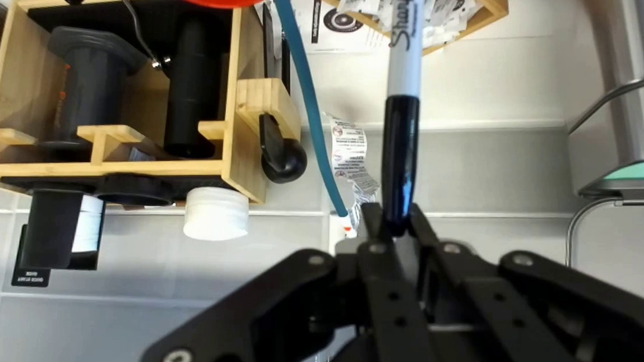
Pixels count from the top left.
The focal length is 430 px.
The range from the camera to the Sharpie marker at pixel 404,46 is 5.9 inches.
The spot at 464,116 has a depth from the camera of 19.1 inches.
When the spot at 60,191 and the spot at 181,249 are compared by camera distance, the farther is the spot at 181,249.
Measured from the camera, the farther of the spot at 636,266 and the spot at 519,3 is the spot at 519,3.
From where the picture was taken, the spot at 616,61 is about 10.6 inches away.
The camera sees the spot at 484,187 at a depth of 18.5 inches.
